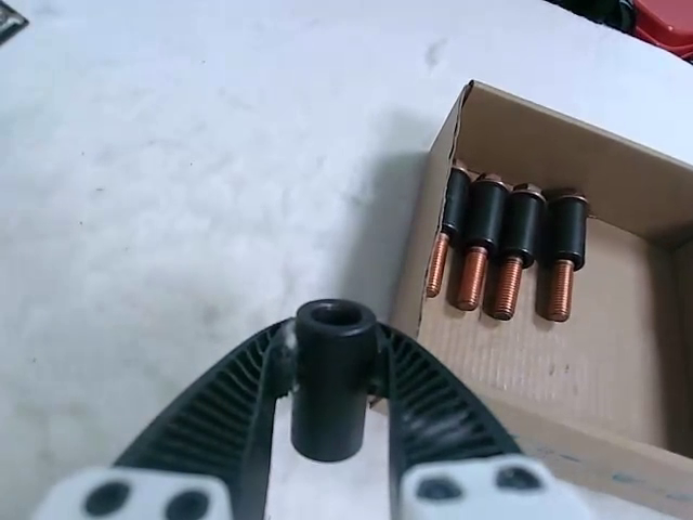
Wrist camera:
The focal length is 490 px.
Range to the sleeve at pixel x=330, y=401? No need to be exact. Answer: I'd say 13 cm.
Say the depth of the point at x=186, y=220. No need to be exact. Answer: Roughly 21 cm from the viewpoint.
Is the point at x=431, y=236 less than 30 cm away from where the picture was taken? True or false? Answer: true
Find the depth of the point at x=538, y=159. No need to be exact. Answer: Estimated at 25 cm.
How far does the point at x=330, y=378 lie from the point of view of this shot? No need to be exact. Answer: 12 cm.
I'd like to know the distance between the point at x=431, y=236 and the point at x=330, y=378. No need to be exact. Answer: I get 9 cm.
